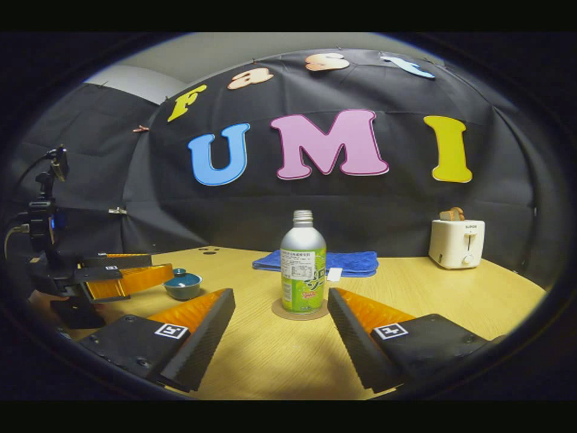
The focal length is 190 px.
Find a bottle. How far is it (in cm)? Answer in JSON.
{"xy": [303, 245], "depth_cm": 25.2}
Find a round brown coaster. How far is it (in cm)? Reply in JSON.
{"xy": [322, 313], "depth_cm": 26.7}
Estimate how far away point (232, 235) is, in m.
0.754
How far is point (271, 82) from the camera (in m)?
0.576
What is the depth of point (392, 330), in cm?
6.8
